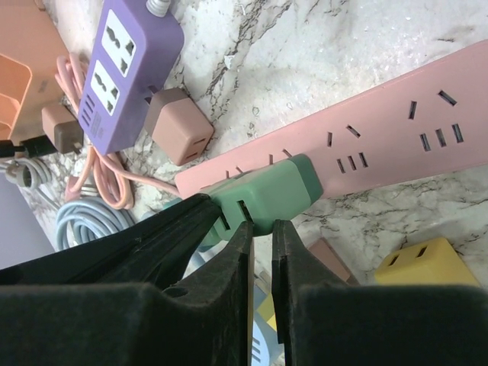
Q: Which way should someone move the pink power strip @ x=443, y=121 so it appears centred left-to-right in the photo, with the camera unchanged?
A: left
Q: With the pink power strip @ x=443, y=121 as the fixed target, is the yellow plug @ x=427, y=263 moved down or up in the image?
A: up
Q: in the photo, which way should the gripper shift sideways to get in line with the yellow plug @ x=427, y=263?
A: right
